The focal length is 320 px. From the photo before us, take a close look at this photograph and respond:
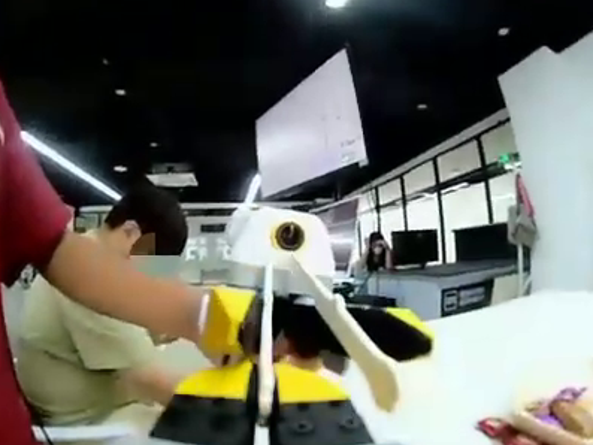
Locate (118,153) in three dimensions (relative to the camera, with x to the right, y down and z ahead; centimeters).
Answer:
(-237.2, -94.8, 365.8)

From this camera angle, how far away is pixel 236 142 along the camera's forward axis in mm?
3862

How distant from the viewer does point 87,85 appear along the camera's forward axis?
2.264 meters

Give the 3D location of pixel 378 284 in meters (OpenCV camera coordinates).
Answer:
(0.752, 0.558, 2.744)

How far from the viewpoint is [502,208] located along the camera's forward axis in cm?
301.4

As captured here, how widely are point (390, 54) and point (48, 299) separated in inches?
113.00

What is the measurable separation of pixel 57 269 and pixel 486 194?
154.89 inches

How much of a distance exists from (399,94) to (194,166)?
295.3cm

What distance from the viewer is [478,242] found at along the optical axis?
288.5cm

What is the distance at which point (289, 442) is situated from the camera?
6.6 cm

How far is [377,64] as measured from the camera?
2.563 metres

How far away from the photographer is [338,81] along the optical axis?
790 mm

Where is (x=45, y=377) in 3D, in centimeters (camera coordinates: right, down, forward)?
(-53.3, 34.5, 45.5)

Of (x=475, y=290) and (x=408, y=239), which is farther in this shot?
(x=408, y=239)

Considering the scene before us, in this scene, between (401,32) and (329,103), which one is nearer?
(329,103)

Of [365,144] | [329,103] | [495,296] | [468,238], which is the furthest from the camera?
[468,238]

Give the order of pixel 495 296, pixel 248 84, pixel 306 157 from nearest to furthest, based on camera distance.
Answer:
pixel 306 157 → pixel 495 296 → pixel 248 84

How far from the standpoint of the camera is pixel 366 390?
40.1cm

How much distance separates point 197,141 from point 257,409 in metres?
3.980

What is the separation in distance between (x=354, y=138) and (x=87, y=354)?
0.788m

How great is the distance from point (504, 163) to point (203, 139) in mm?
3628

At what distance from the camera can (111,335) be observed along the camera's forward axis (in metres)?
0.523
